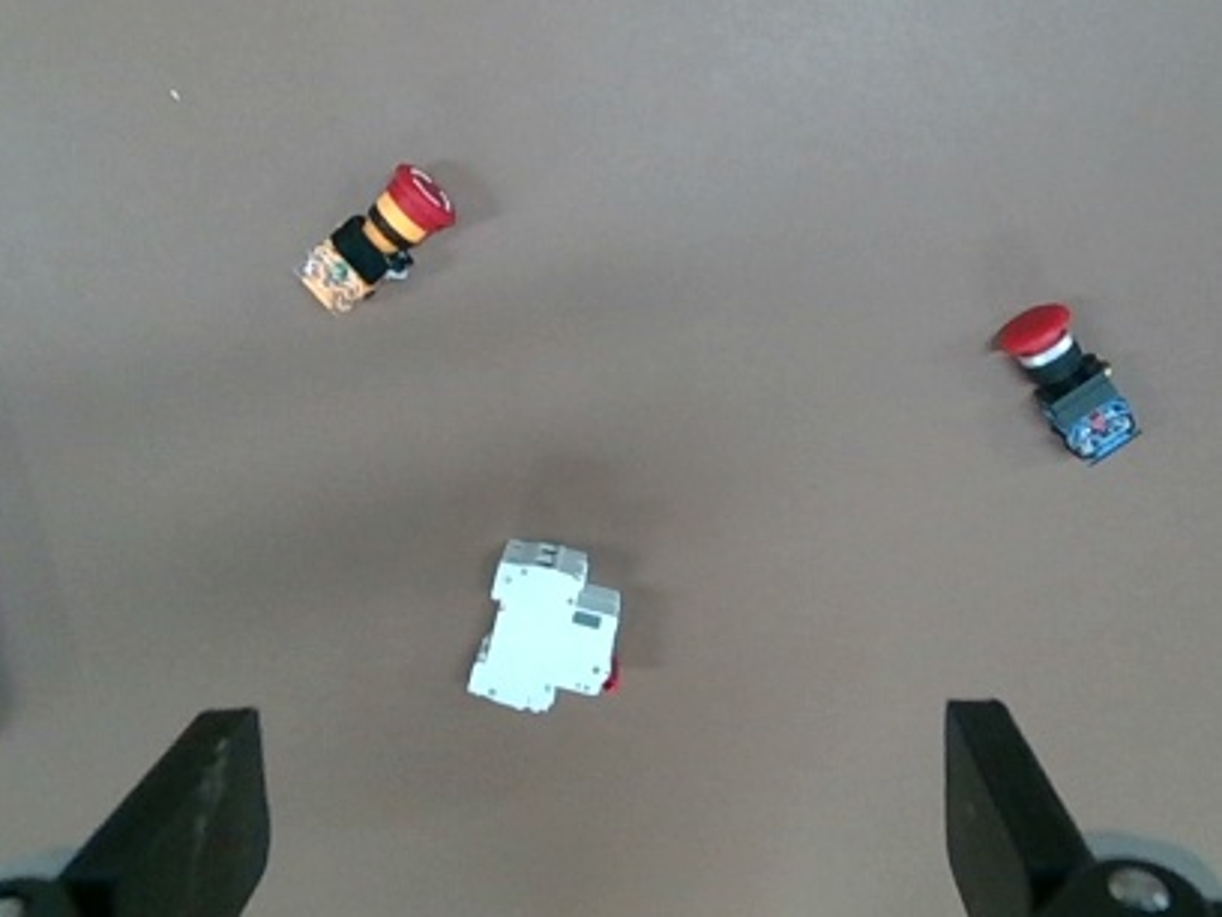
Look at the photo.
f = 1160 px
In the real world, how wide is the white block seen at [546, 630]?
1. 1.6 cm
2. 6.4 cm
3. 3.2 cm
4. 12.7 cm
2

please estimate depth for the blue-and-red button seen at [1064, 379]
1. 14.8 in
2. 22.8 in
2

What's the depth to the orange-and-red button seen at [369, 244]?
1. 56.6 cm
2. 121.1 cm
1

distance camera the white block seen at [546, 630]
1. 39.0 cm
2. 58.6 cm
2

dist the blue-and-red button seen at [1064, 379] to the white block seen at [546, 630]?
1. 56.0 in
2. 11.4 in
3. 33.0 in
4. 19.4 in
2

